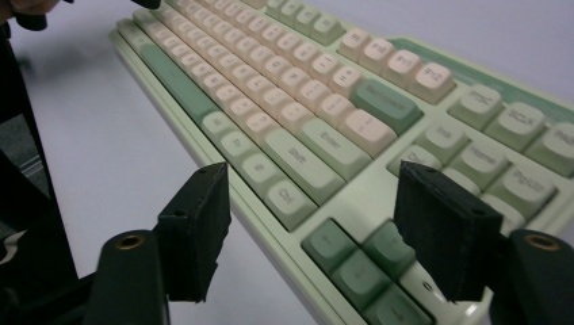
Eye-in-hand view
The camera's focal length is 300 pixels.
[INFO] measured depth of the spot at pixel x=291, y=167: 15.0 cm
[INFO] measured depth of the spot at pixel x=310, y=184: 14.2 cm
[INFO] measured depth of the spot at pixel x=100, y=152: 22.6 cm
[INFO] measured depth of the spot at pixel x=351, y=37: 18.8 cm
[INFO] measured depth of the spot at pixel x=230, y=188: 15.9 cm
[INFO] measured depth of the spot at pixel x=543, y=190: 11.6 cm
